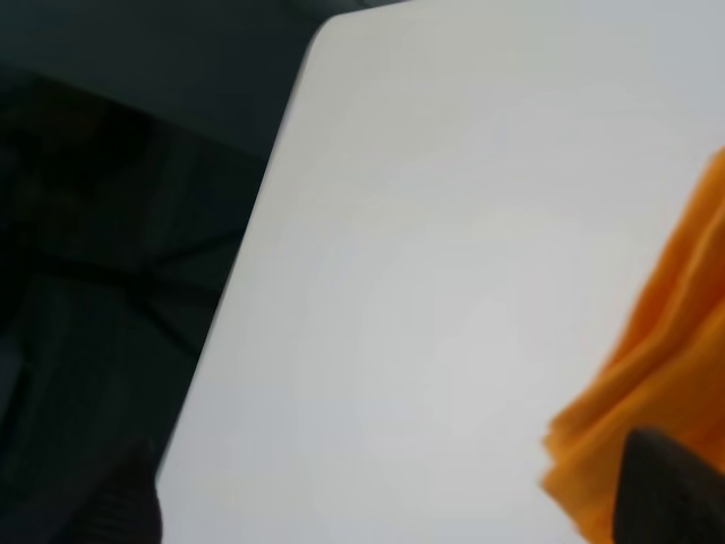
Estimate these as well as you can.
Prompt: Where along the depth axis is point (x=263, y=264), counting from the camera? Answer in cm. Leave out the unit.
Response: 48.6

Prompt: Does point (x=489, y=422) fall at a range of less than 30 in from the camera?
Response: Yes.

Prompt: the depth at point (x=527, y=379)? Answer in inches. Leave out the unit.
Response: 11.6

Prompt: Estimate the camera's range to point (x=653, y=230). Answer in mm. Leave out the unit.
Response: 260

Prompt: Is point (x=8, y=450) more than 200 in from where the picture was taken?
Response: No.

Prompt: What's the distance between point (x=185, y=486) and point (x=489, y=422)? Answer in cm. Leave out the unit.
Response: 29.7

